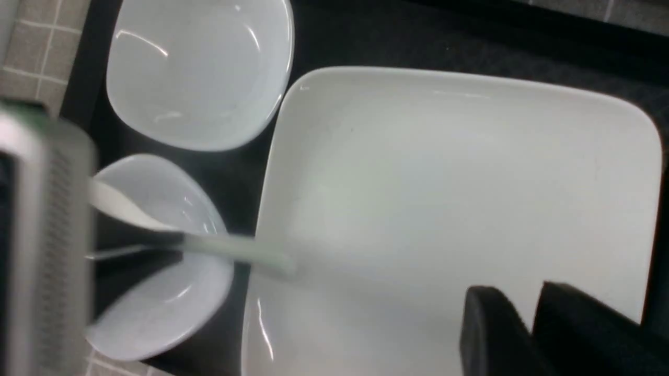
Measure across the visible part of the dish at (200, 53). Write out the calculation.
Actual span ≈ 12.6 cm
Edge pixels: (106, 75), (288, 75)
Apparent span = 288 - 106 = 182 px
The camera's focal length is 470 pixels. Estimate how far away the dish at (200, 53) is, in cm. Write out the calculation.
Depth = focal length × actual span / apparent span = 470 × 12.6 / 182 = 32.5 cm
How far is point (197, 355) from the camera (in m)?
0.34
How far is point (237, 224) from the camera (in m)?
0.34
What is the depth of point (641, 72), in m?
0.30
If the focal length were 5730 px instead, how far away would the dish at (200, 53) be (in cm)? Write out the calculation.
Depth = focal length × actual span / apparent span = 5730 × 12.6 / 182 = 396.7 cm
